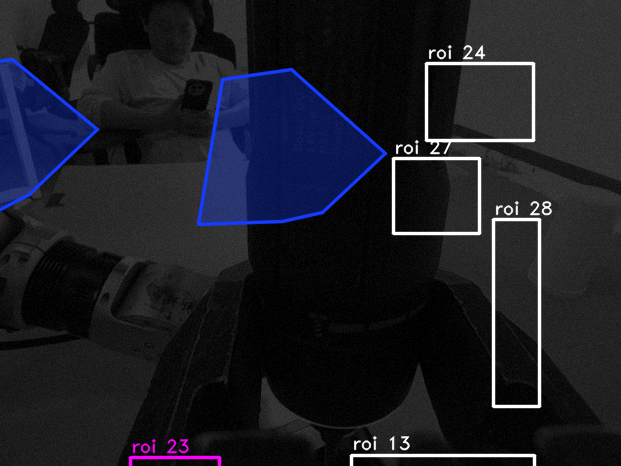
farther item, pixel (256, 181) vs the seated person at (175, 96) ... The seated person at (175, 96).
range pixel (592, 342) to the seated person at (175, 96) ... 130.9 cm.
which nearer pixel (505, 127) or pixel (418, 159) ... Pixel (418, 159).
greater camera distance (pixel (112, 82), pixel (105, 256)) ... Pixel (112, 82).
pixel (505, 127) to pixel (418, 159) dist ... 95.9 cm.
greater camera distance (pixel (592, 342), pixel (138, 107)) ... Pixel (138, 107).
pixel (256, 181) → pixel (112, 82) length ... 146.0 cm.
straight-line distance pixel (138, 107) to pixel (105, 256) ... 119.1 cm.
